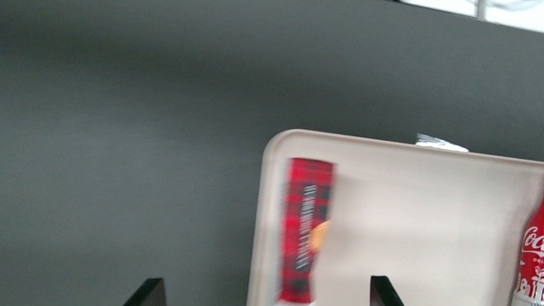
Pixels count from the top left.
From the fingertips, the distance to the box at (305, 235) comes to 5 in.
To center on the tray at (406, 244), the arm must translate right.
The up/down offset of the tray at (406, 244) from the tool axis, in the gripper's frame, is 3 in down.
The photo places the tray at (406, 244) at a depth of 16 in.
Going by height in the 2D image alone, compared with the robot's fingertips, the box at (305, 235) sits higher.
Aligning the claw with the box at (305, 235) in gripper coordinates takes 1 in right and 1 in down.
